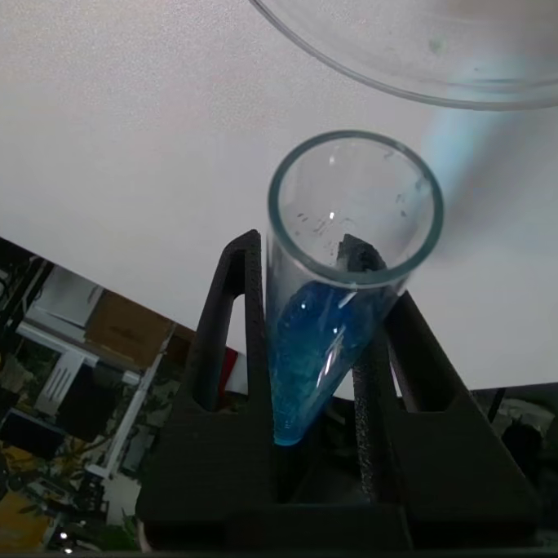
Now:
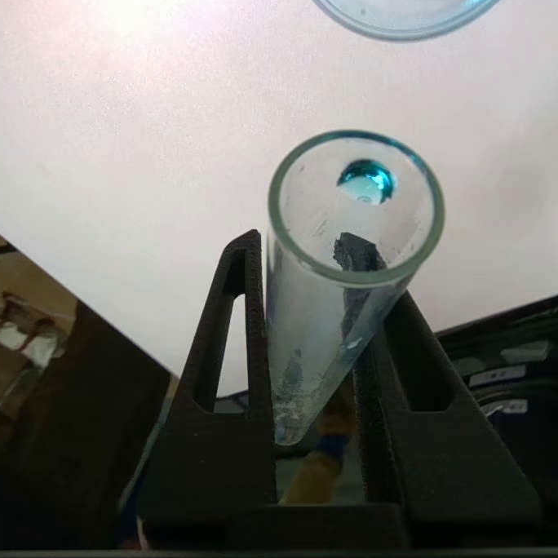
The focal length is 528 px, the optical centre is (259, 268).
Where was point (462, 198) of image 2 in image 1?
out of view
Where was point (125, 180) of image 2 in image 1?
[174, 233]
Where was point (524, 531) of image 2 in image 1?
on the gripper
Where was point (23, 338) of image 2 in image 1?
hidden
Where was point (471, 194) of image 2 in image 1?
out of view
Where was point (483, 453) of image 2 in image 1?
on the gripper
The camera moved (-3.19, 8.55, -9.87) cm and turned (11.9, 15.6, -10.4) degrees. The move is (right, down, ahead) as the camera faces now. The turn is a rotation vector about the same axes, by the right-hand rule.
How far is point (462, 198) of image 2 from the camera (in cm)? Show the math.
Same point in image 1: out of view, so can't triangulate
Depth by eye ~ 28.4 cm
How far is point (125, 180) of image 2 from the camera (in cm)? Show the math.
Same point in image 1: (174, 233)
Lens distortion: small
With the camera's turn undone = (174, 233) rotated by (-11.9, -15.6, 10.4) degrees = (13, 315)
Disparity in y = 315 - 180 = 135 px
Pixels from centre = 315 - 268 = 47 px
Depth = (focal length * move down - pixels from centre * move ahead) / disparity = (528 * 8.55 - 47 * (-9.87)) / 135 = (4514.4 - (-463.89)) / 135 = 4978.29 / 135 = 36.9 cm
